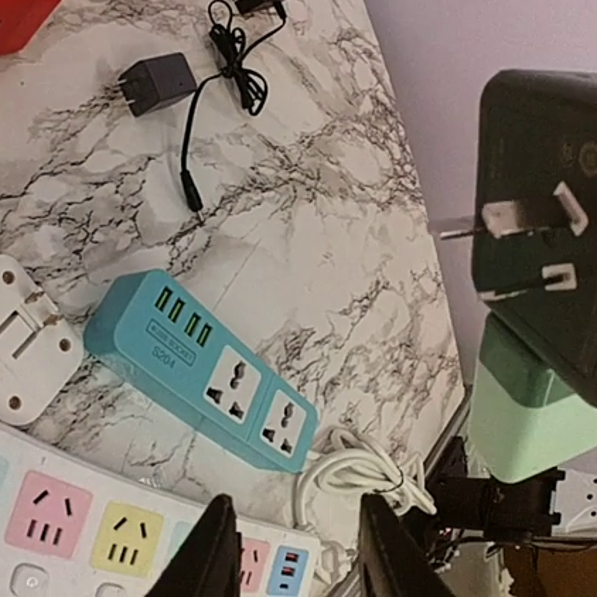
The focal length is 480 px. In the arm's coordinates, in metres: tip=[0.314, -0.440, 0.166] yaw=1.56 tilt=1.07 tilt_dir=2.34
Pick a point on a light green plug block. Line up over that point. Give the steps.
Light green plug block: pixel (534, 413)
Spot straight below the gripper: (52, 445)
Error right in the picture ~ 0.034 m
Error up in the picture ~ 0.018 m
Picture right, in the arm's axes = (cos(yaw), sin(yaw)) = (cos(1.56), sin(1.56)) = (0.011, 1.000)
Picture up, in the arm's axes = (-sin(yaw), cos(yaw)) = (-1.000, 0.011)
Move = error right * picture right + error up * picture up = 0.034 * (0.011, 1.000) + 0.018 * (-1.000, 0.011) = (-0.018, 0.034) m
New position = tip + move = (0.314, -0.440) + (-0.018, 0.034) = (0.296, -0.406) m
Length of the move = sqrt((-0.018)**2 + 0.034**2) = 0.038 m
Lined up before the move (within 0.02 m)? 0.038 >= 0.02, so no
